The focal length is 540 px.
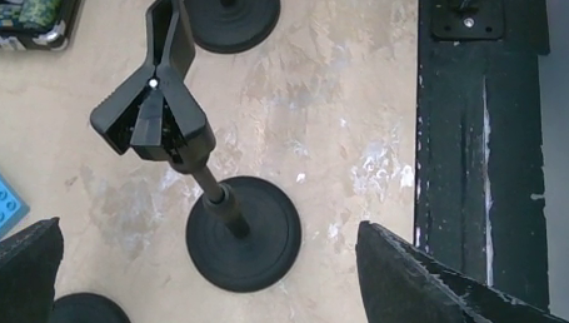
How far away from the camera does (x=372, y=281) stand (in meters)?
0.135

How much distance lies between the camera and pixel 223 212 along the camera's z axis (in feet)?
1.276

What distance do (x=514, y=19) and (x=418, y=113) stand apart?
14.0 centimetres

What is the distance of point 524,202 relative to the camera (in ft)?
1.658

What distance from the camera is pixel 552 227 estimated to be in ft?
1.631

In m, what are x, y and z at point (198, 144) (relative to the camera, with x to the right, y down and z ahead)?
(-0.038, -0.007, 0.233)

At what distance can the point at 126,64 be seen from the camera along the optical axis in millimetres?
584

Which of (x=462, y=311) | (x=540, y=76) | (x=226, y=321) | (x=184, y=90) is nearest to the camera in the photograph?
(x=462, y=311)

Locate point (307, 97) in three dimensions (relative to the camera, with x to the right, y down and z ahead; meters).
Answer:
(0.022, -0.067, 0.559)

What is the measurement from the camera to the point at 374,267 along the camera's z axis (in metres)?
0.133

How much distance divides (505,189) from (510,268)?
71 millimetres

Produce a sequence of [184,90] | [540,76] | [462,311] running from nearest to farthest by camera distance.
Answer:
[462,311] < [184,90] < [540,76]

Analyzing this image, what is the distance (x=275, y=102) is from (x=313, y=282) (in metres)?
0.185

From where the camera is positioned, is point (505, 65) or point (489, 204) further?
point (505, 65)

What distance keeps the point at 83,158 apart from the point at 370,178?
297 millimetres

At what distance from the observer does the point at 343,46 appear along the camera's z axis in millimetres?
574

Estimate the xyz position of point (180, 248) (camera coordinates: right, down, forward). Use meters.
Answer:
(-0.102, 0.084, 0.518)

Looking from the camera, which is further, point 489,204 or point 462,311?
point 489,204

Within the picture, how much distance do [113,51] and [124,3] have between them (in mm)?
65

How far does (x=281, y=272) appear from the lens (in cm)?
49.9

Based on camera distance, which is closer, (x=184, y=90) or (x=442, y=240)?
(x=184, y=90)

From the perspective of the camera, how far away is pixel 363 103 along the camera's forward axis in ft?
1.814
